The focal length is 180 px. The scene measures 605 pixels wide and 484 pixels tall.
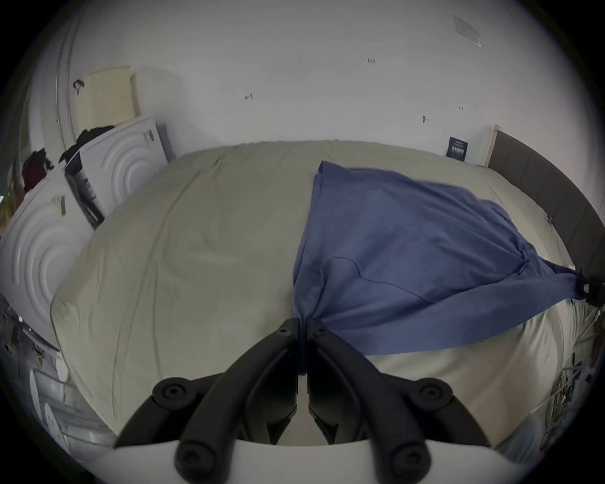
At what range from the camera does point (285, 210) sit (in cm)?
33.6

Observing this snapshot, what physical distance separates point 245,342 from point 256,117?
104.6 centimetres

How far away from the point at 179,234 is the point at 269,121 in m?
0.84

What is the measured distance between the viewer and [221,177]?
48.6 cm

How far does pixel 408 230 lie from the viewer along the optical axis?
0.25 meters

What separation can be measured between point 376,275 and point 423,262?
3.30 inches

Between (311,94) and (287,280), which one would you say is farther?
(311,94)

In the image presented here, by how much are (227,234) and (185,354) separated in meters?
0.20

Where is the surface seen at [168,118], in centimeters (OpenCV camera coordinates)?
(-88.7, -82.1, 76.4)

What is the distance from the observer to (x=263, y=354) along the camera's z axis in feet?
0.22

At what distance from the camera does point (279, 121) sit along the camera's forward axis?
0.83 meters

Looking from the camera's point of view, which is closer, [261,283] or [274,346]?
[274,346]

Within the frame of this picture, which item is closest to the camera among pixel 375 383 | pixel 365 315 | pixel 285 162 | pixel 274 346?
pixel 375 383

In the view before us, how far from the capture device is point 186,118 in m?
0.79

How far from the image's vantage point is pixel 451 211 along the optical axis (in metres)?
0.29

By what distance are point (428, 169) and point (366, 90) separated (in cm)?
55.9

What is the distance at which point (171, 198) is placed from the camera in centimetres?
41.9

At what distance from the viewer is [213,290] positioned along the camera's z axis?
0.720 ft

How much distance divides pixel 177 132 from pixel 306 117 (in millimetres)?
850

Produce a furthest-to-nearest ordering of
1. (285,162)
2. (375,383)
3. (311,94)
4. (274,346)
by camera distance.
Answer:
(311,94)
(285,162)
(274,346)
(375,383)

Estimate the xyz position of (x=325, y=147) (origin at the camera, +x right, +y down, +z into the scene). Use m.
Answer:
(0.095, -0.388, 0.661)

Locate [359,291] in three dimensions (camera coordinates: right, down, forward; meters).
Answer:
(0.067, 0.058, 0.199)

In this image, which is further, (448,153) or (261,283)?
(448,153)
